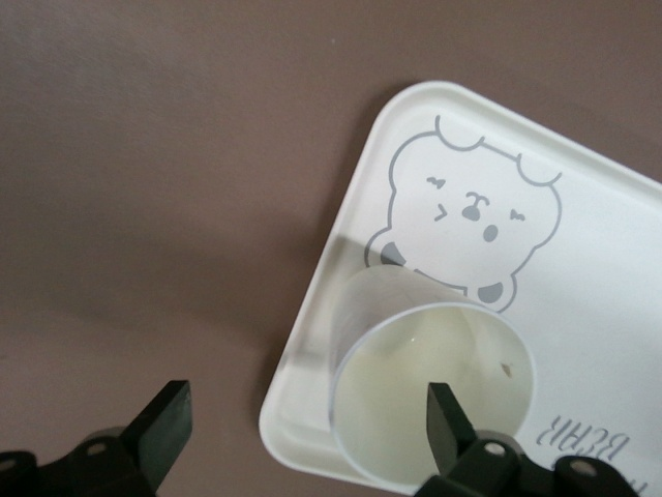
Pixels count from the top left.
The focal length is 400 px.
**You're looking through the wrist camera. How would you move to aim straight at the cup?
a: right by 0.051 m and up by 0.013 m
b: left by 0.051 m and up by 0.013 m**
a

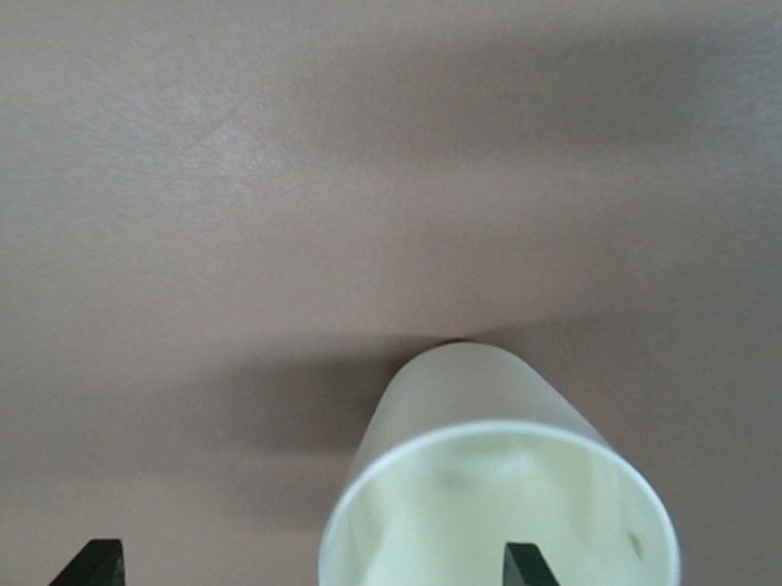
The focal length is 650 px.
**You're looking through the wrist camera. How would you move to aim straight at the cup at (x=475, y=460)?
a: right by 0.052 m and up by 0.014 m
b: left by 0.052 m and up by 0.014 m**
a

